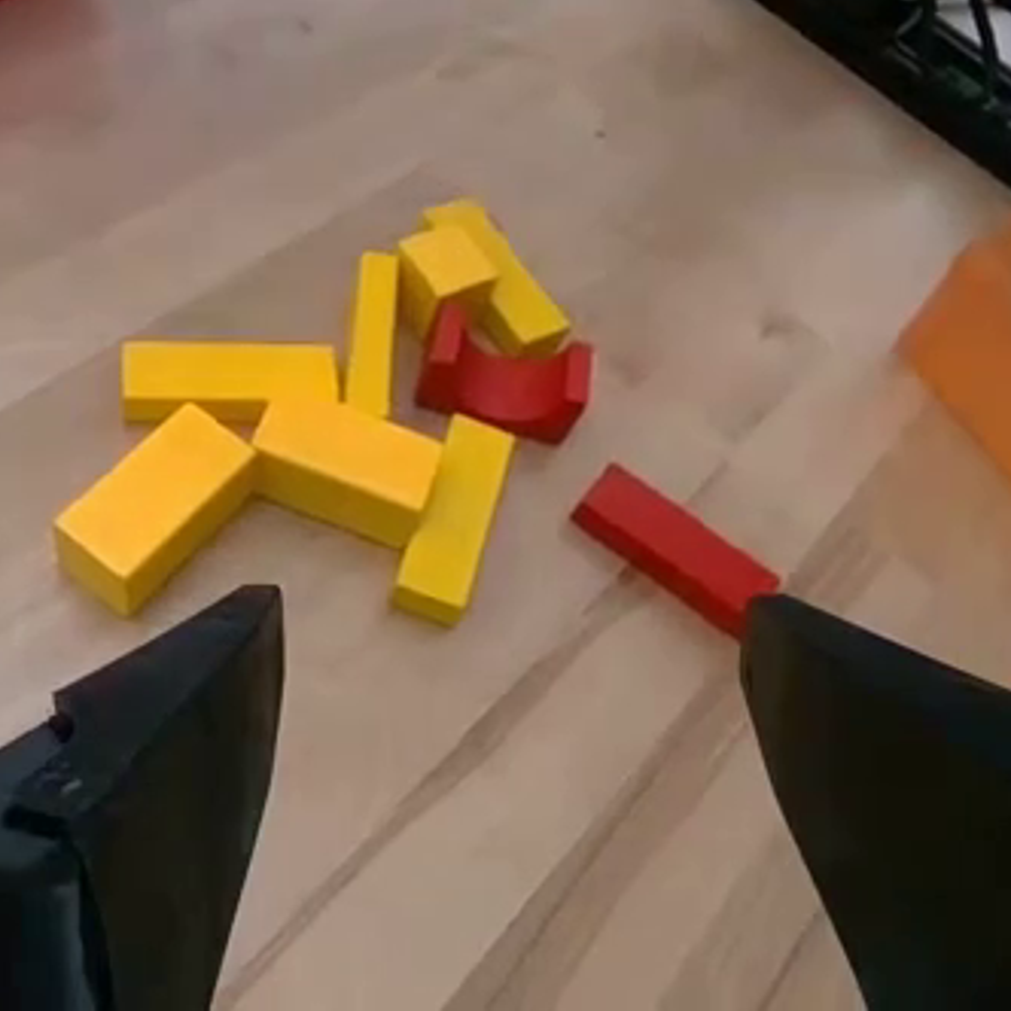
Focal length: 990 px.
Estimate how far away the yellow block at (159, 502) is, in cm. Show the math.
Physical span ≈ 6.6 cm
Edges: (79, 580), (232, 433)
Apparent span = sqrt((232 - 79)^2 + (580 - 433)^2) = 212 px
Distance from the camera = focal length * physical span / apparent span = 990 * 6.6 / 212 = 30.8 cm
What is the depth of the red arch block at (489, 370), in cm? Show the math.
Physical span ≈ 6.2 cm
Edges: (427, 350), (586, 402)
Apparent span = sqrt((586 - 427)^2 + (402 - 350)^2) = 167 px
Distance from the camera = focal length * physical span / apparent span = 990 * 6.2 / 167 = 36.8 cm
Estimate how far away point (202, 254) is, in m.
0.392
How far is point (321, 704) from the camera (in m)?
0.311
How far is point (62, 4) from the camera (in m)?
0.447
